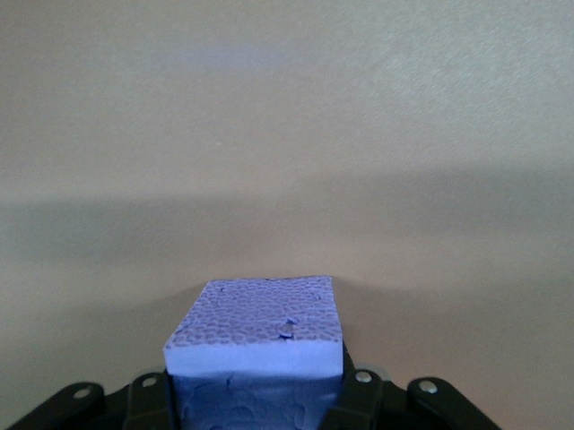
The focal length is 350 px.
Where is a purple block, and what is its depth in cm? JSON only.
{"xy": [254, 354], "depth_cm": 10.8}
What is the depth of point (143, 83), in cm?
15.3
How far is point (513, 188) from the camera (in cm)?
15.8
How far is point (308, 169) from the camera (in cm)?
15.9
